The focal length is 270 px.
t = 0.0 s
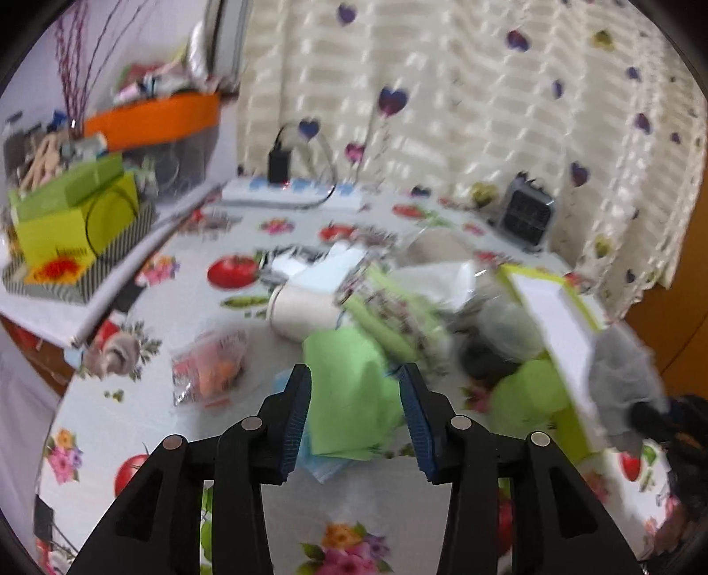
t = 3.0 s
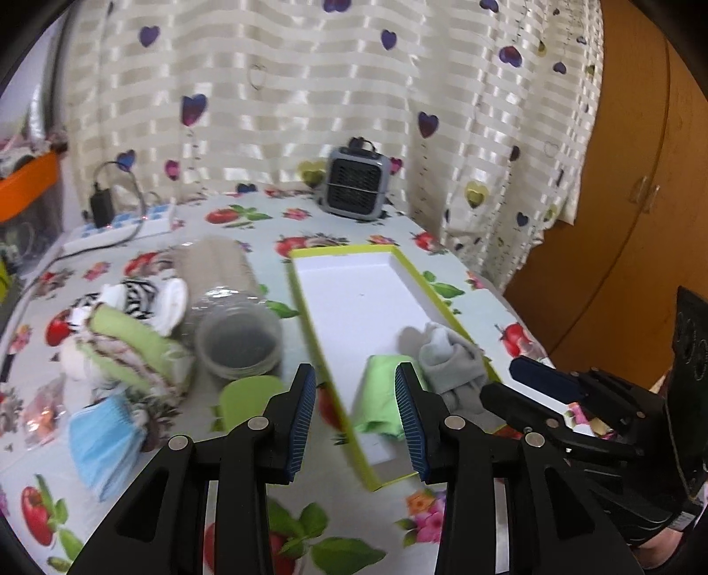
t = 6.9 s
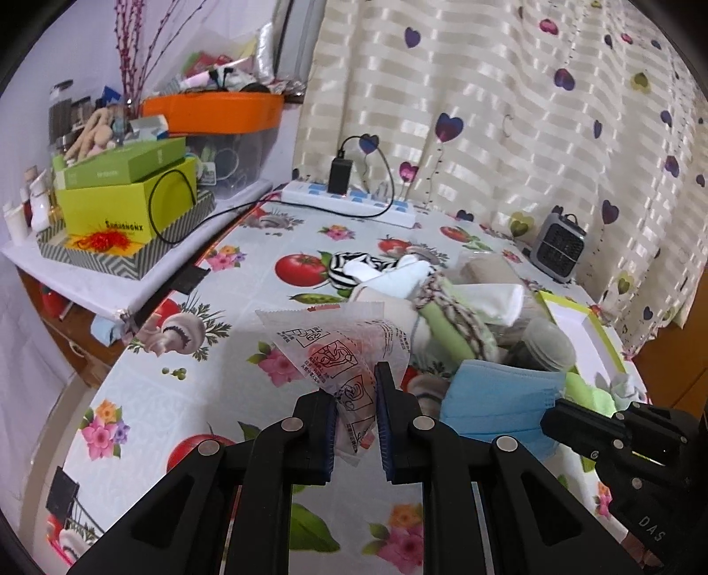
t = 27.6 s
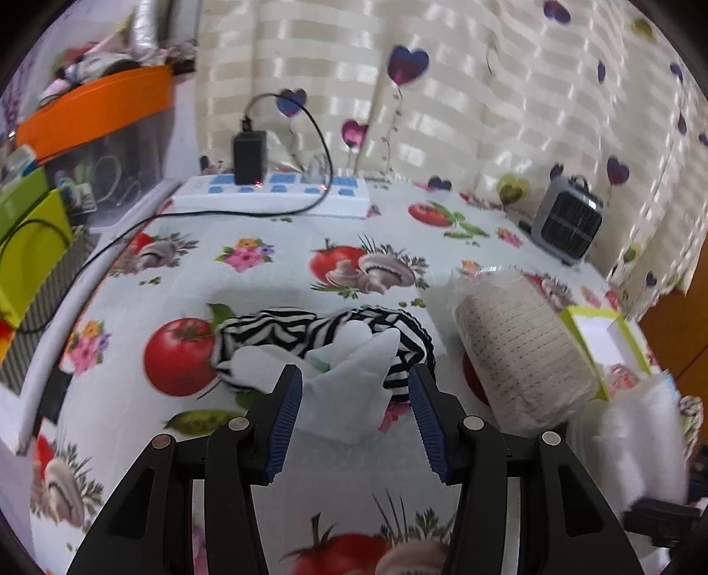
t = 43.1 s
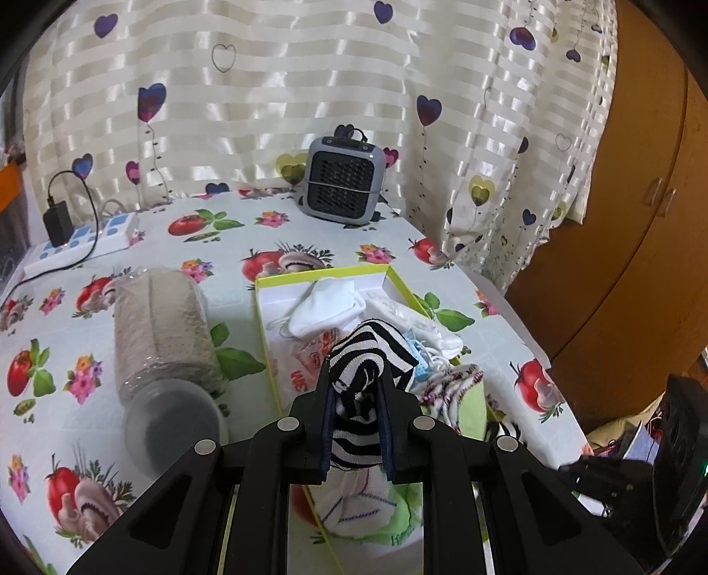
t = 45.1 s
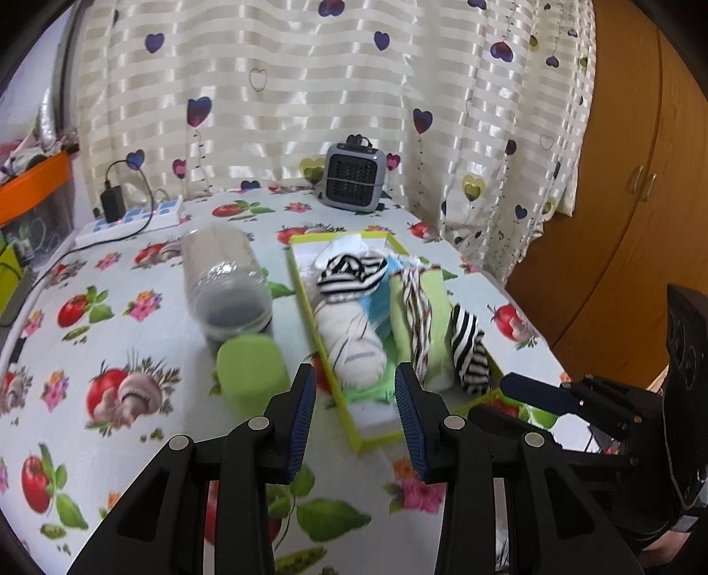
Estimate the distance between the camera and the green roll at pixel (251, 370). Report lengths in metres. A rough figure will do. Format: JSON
{"value_m": 0.17}

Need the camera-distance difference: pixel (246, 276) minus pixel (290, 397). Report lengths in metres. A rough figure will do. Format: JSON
{"value_m": 0.15}

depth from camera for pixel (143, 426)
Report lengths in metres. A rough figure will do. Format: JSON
{"value_m": 0.17}

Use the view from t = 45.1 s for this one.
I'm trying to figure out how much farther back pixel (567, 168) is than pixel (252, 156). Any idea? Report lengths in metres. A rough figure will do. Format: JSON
{"value_m": 0.10}

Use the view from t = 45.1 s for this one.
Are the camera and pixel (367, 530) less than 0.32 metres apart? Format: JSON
{"value": true}

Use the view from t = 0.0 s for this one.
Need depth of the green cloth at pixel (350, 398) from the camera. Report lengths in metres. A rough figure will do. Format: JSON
{"value_m": 0.16}

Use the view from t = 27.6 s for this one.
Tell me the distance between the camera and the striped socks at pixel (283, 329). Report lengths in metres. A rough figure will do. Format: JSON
{"value_m": 0.16}

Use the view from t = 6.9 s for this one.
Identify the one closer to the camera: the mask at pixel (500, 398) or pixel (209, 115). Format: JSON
{"value": "mask at pixel (500, 398)"}

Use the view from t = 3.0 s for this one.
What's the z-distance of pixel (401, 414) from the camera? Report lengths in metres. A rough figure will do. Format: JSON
{"value_m": 0.10}

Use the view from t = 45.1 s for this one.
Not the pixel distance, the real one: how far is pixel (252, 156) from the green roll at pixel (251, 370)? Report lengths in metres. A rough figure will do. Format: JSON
{"value_m": 0.52}

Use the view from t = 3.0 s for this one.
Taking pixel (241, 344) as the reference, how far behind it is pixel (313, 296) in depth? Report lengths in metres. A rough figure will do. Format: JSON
{"value_m": 0.13}

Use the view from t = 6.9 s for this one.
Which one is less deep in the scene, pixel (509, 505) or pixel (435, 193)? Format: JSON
{"value": "pixel (509, 505)"}

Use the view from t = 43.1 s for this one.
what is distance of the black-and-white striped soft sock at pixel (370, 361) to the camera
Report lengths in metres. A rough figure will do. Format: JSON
{"value_m": 0.10}

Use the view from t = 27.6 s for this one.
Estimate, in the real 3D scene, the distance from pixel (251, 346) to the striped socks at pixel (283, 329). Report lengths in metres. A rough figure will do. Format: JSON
{"value_m": 0.02}

